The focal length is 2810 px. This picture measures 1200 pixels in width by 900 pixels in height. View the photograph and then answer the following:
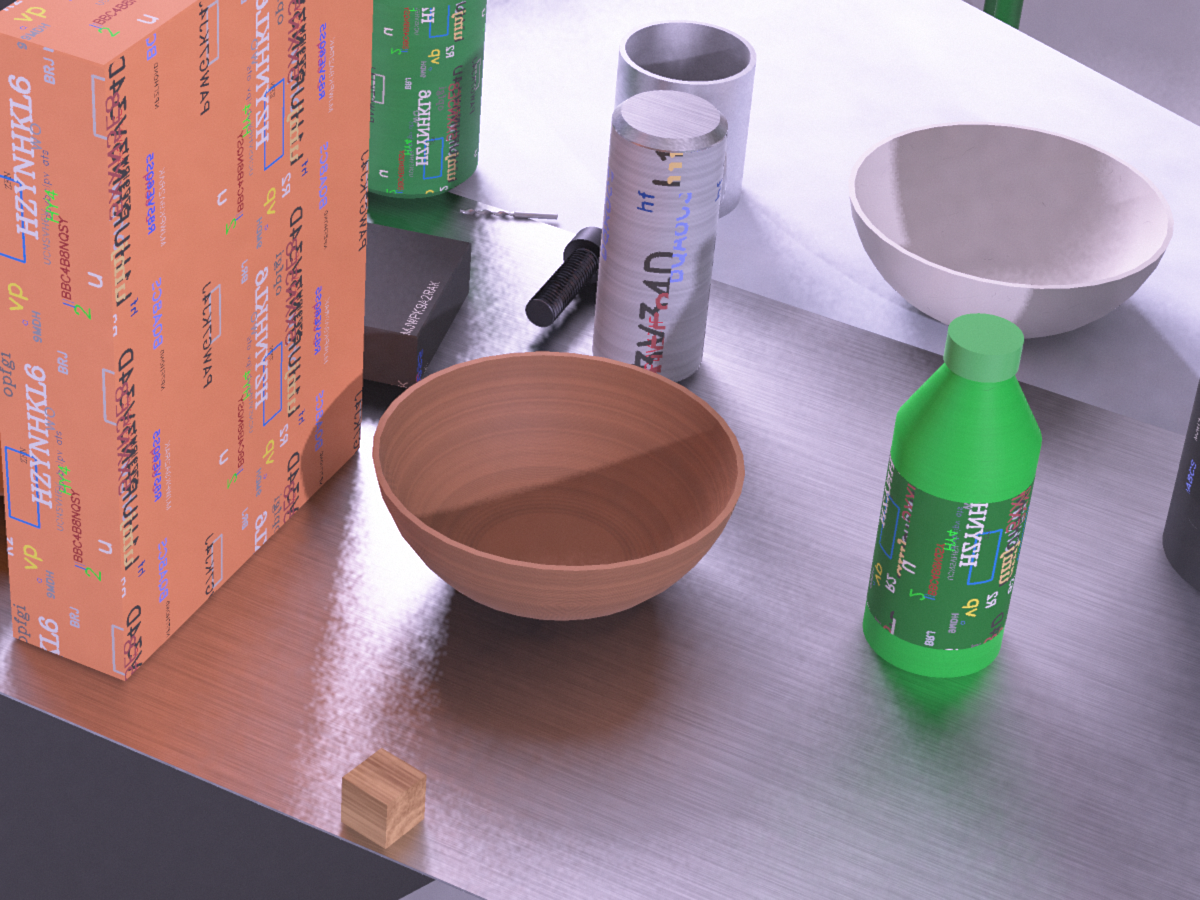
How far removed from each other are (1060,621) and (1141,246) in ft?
0.90

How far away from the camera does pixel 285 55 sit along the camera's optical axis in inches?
42.83

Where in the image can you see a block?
(383,798)

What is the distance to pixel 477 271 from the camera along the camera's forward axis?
1.40 meters

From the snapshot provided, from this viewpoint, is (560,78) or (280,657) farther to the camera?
(560,78)

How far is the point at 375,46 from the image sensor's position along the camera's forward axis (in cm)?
140.1

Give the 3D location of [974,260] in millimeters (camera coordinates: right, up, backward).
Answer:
(192, 97, -1440)

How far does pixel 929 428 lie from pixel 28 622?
14.61 inches

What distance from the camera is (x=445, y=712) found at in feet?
3.71

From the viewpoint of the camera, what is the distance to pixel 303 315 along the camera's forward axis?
1175 millimetres

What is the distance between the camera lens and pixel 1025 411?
111.9 cm

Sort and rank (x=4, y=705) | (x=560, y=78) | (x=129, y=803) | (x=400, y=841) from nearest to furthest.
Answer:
(x=400, y=841) → (x=560, y=78) → (x=4, y=705) → (x=129, y=803)

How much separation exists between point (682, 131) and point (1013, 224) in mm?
265

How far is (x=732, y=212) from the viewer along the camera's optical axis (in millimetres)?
1470

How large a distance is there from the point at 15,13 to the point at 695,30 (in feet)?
1.77

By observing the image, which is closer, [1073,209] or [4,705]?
[1073,209]

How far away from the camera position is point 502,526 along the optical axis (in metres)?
1.23

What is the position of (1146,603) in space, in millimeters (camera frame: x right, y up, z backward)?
(237, -67, -1221)
